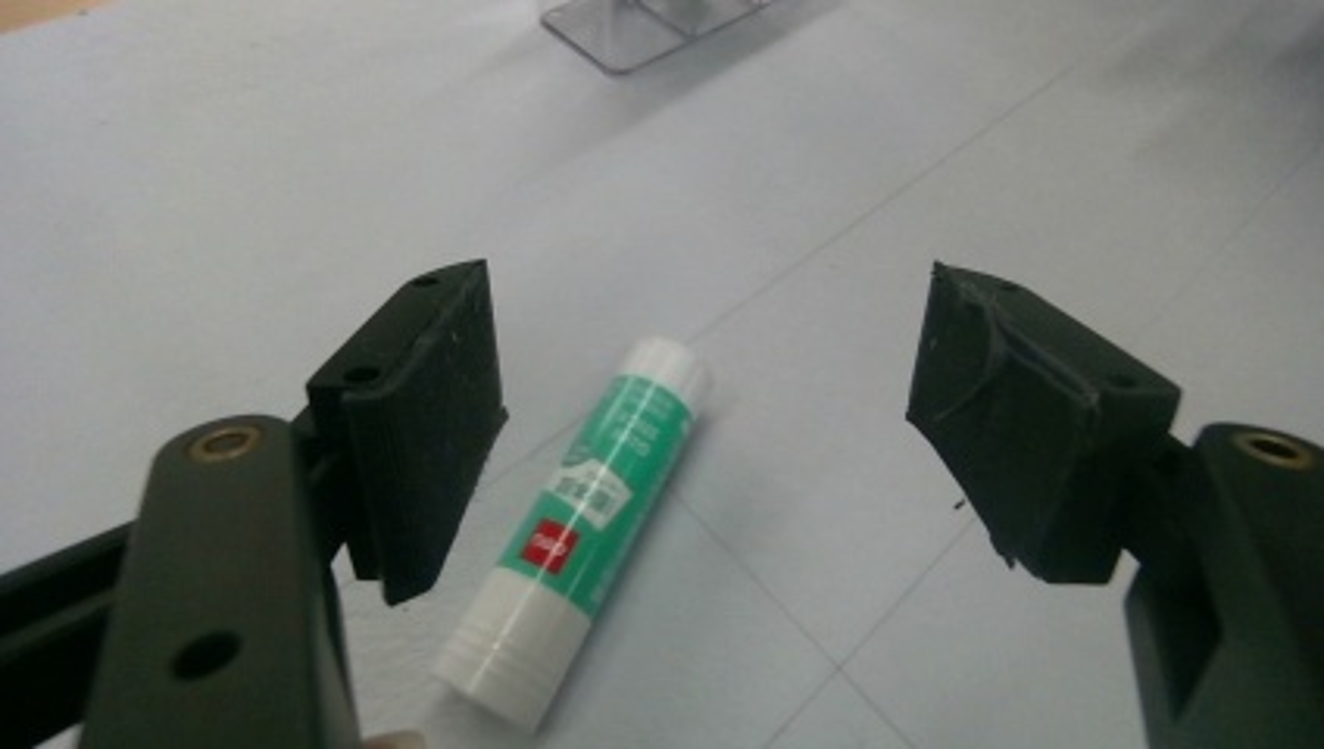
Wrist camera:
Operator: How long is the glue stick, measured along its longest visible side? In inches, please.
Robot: 3.7 inches
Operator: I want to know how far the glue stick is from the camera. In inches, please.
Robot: 5.4 inches
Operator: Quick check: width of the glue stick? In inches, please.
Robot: 0.9 inches
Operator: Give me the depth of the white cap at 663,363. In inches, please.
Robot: 6.9 inches
